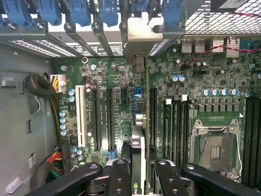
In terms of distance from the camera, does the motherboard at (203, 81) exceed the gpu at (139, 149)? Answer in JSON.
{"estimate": true}
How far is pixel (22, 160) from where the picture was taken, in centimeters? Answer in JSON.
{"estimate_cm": 16.3}
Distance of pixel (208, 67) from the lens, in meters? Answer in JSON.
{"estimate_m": 0.230}
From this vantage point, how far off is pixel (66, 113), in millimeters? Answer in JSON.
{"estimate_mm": 229}
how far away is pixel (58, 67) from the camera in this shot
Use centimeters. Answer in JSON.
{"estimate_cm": 22.6}
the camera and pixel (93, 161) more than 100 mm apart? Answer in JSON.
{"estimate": true}
